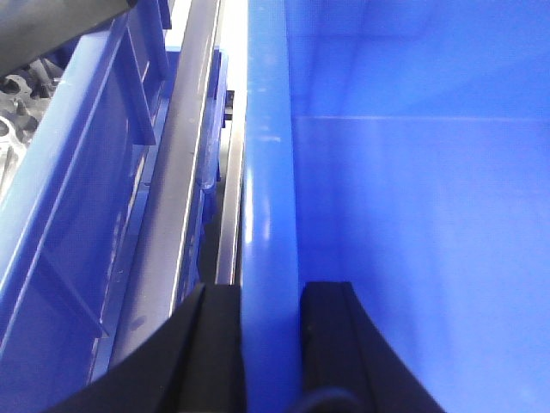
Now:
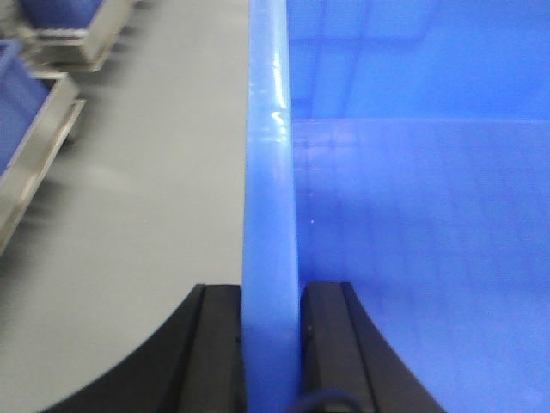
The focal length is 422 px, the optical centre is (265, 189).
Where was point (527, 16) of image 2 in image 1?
out of view
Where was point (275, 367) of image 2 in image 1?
moved
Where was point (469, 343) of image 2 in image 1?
[492, 340]
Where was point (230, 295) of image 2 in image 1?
on the gripper
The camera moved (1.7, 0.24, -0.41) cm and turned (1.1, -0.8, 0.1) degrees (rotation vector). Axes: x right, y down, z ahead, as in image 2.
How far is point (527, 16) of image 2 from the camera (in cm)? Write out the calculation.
Same point in image 1: out of view, so can't triangulate
Depth by eye ≈ 26.6 cm
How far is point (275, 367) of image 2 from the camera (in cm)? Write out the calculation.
Same point in image 1: it moved, so can't triangulate
Depth by eye ≈ 9.3 cm
